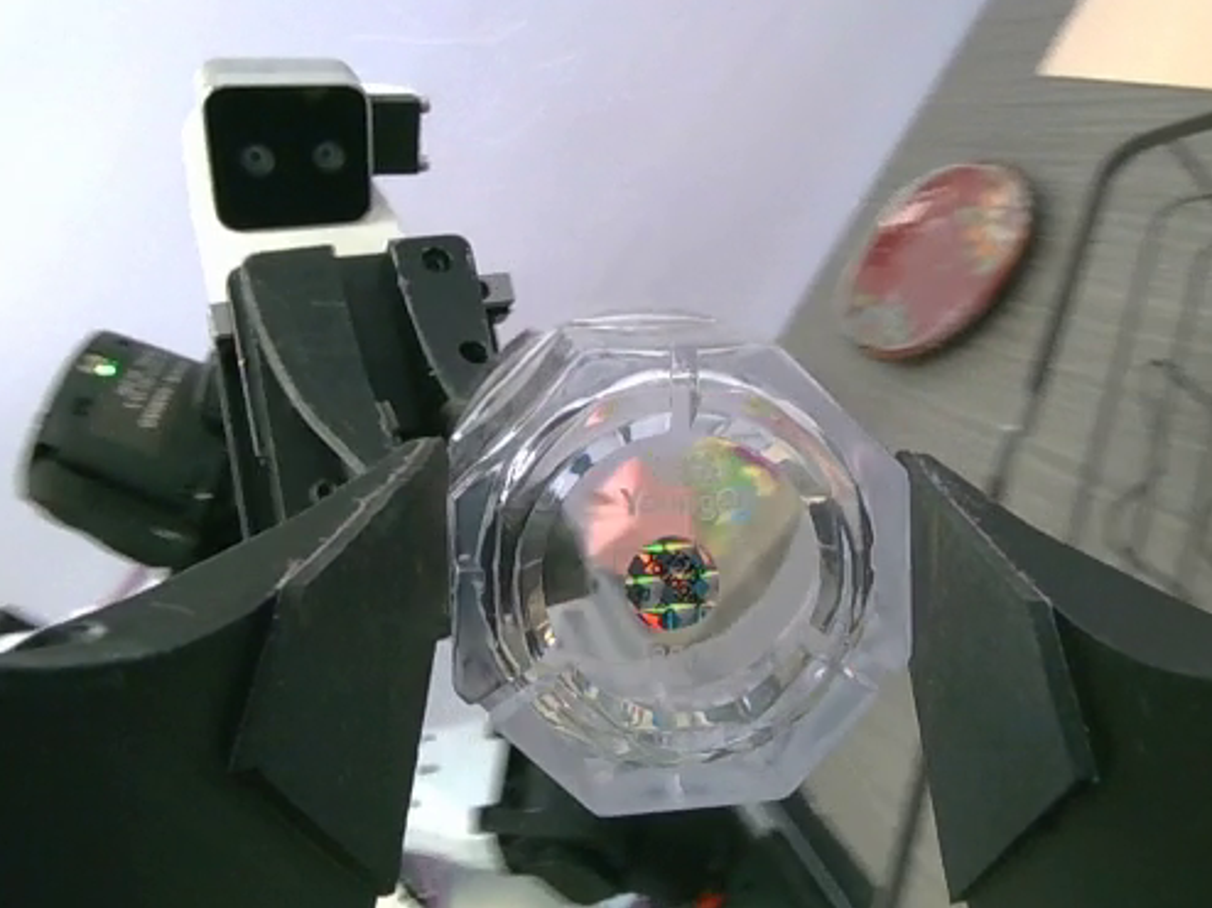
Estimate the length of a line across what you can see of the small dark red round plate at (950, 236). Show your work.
Actual span ≈ 15.3 cm
Opposite edges: (883, 357), (991, 165)
Span in pixels = √((991 - 883)² + (357 - 165)²) = 220 px
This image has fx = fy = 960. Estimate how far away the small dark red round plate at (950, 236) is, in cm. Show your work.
Distance = focal length × actual span / span in pixels = 960 × 15.3 / 220 = 66.8 cm
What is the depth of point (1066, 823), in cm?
7.4
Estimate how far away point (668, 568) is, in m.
0.13
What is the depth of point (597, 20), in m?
0.72
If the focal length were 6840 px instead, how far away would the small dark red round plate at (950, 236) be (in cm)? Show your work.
Distance = focal length × actual span / span in pixels = 6840 × 15.3 / 220 = 475.7 cm
